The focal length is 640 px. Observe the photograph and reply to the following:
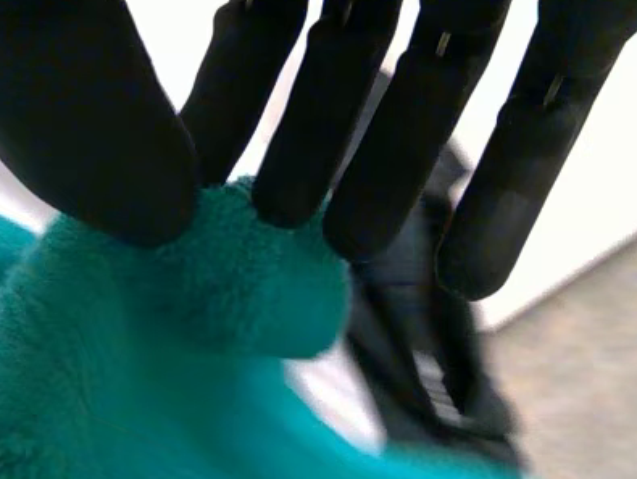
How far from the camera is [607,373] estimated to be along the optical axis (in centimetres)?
73.3

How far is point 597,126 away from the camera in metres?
0.735

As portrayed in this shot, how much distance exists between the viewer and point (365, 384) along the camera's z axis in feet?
1.404

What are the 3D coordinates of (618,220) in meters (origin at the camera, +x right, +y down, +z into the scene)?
(0.366, -0.023, 0.801)

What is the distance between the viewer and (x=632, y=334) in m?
0.742

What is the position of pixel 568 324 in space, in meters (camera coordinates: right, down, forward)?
(0.311, 0.108, 0.807)

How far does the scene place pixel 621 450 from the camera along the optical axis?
66.8 cm

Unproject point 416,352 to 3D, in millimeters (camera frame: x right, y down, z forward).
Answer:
(64, 75, 420)

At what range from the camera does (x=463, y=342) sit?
1.484 feet

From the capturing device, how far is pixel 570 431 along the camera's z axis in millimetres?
717

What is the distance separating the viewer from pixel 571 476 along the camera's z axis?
68.3 cm

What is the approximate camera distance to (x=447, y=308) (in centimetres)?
45.1
